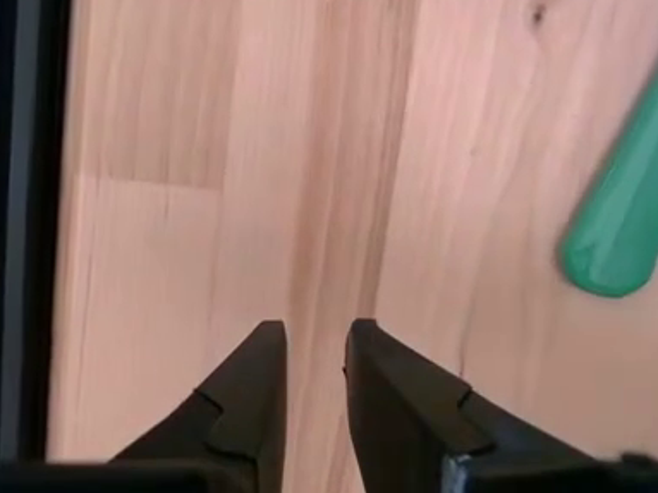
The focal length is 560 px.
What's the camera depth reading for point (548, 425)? Close to 16.3 centimetres.
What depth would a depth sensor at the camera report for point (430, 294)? That's 16.0 centimetres.
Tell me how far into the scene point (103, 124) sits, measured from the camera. It's about 15.7 centimetres away.
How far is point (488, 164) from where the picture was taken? The camera is 15.6 centimetres from point (488, 164).
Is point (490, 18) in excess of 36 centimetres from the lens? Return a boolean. false
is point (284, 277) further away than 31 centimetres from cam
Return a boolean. false
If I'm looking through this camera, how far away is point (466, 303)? 16.0 centimetres.
